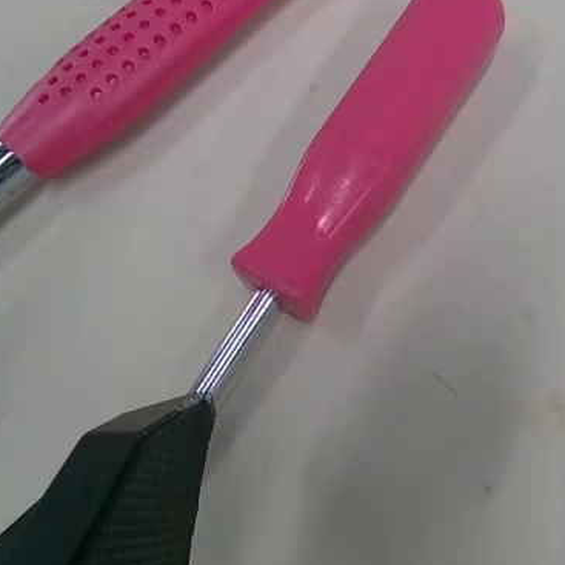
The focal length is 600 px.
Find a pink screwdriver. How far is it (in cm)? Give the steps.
Location: (374, 151)
Opposite edges: (301, 159), (381, 215)
Apparent size = sqrt((381 - 301)^2 + (215 - 159)^2) = 98 px
Actual size ≈ 2.0 cm
Depth = focal length * actual size / apparent size = 600 * 2.0 / 98 = 12.2 cm
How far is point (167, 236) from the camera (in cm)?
13.5
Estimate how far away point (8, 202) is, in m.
0.13
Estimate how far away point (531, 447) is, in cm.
12.3
